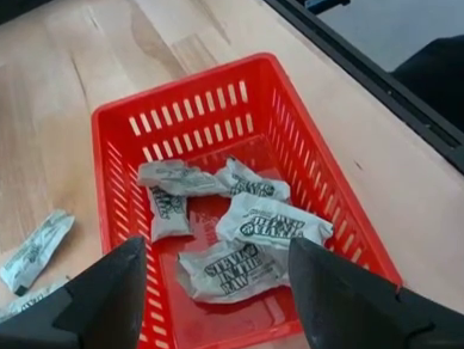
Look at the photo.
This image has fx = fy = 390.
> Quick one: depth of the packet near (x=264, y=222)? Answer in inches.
The packet near (x=264, y=222) sits about 7.9 in away.
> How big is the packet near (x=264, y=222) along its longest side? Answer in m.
It comes to about 0.056 m.
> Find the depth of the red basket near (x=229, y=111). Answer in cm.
24.3 cm.
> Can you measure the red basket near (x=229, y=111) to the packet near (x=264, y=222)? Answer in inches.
Straight line: 3.1 in.
